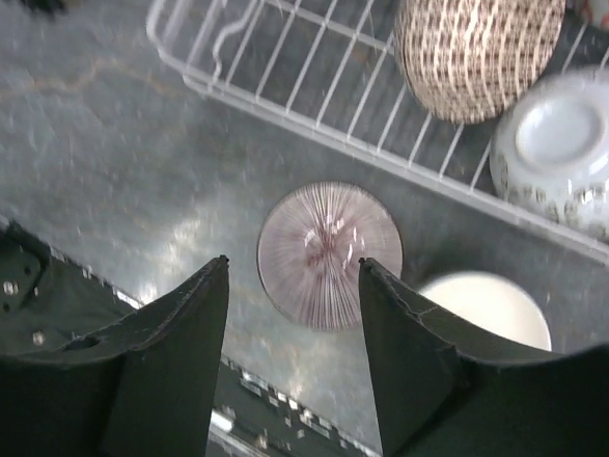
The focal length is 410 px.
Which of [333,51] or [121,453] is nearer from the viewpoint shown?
[121,453]

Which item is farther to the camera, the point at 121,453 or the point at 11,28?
the point at 11,28

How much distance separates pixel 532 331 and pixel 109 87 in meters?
0.41

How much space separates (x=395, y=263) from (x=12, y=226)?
0.35 m

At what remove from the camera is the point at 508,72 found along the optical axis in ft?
0.86

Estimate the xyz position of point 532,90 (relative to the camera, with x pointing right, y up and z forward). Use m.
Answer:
(0.155, 0.093, 0.273)

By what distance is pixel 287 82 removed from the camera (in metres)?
0.36

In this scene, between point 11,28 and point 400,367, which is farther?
point 11,28

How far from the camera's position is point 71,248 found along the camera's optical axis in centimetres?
37.1

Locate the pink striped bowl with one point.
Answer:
(328, 253)

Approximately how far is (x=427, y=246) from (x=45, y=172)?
35.7 cm

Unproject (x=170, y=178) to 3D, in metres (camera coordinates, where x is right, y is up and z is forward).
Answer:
(-0.122, 0.046, 0.366)

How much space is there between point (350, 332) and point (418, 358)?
302 mm

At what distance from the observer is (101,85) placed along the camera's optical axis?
0.36m

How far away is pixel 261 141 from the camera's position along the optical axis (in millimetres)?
362

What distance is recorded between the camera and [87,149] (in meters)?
0.37

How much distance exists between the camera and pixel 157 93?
1.188 feet

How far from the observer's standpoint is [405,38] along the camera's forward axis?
252 millimetres
